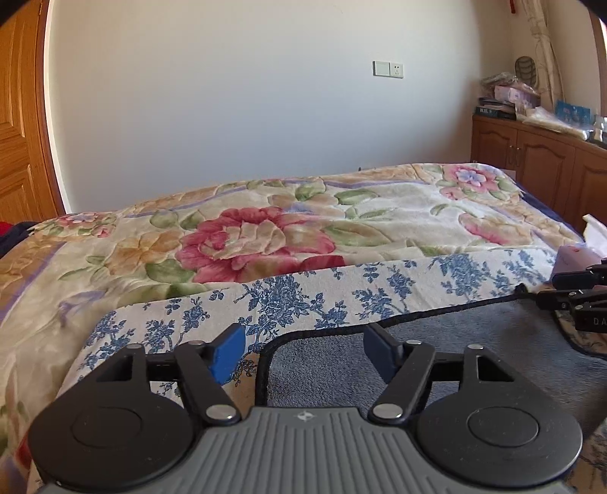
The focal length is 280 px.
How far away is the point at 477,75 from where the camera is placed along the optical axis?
120.2 cm

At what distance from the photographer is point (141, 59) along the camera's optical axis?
3.132 ft

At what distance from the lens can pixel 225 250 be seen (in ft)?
1.449

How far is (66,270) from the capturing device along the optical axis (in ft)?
1.241

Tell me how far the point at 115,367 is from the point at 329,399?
0.464 ft

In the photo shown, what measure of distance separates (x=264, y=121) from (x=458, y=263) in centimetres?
123.3

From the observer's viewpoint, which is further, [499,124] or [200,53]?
[499,124]

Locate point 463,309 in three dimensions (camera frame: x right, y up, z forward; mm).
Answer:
(157, -46, 249)

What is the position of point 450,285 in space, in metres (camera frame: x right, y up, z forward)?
(0.166, -0.025, 0.297)

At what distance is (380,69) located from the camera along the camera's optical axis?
1.181 m

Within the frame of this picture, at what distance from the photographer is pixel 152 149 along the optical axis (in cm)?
121.8

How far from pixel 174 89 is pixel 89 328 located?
1.300 meters

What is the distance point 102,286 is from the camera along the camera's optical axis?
1.173 feet

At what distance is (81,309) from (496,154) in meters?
1.800

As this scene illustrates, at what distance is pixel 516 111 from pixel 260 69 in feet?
4.402

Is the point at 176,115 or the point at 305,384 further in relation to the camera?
the point at 176,115

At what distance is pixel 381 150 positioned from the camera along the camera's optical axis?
141.1 cm

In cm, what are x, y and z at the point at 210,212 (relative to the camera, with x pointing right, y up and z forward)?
(-20.3, 10.7, 56.5)

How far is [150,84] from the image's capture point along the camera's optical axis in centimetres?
104.1

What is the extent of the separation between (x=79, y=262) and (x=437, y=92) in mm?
1742

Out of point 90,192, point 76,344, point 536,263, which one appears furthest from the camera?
point 90,192

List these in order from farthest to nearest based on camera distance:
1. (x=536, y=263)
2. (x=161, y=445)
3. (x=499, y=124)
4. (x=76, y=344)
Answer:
(x=499, y=124) > (x=536, y=263) > (x=76, y=344) > (x=161, y=445)

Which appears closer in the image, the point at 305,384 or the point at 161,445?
the point at 161,445
